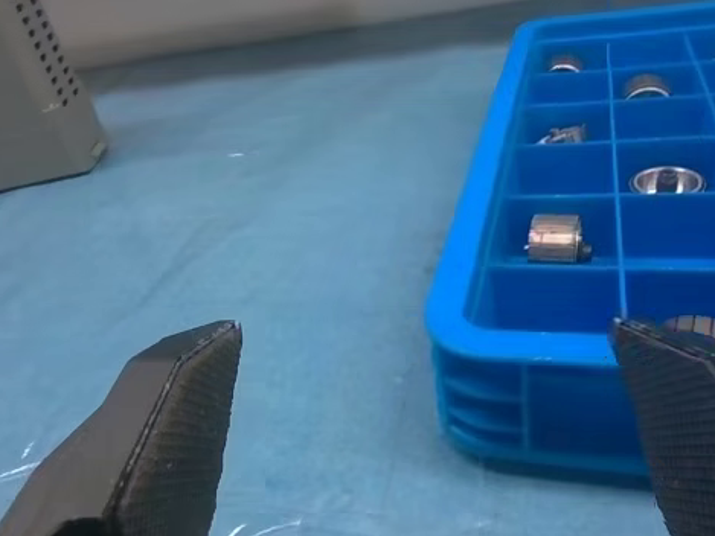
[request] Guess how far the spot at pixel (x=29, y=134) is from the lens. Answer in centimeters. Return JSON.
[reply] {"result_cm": 55}
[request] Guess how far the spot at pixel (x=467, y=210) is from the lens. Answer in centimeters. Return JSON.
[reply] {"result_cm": 25}
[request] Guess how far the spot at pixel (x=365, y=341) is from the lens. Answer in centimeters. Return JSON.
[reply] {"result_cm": 29}
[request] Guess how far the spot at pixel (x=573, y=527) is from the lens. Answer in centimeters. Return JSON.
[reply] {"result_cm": 19}
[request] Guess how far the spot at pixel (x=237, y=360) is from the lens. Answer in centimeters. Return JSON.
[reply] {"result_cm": 10}
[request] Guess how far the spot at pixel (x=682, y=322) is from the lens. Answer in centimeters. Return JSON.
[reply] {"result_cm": 22}
